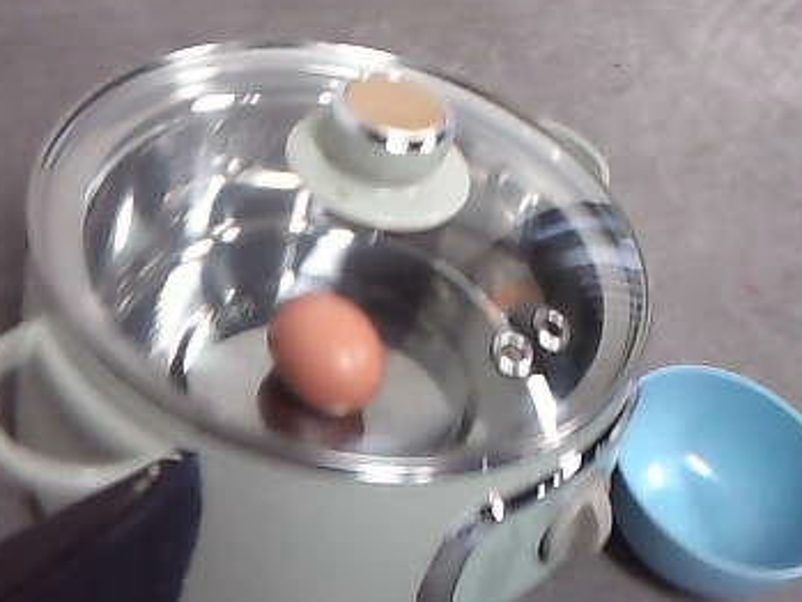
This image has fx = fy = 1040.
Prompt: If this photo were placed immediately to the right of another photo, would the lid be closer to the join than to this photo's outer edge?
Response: yes

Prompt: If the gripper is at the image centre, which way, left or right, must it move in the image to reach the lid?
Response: left

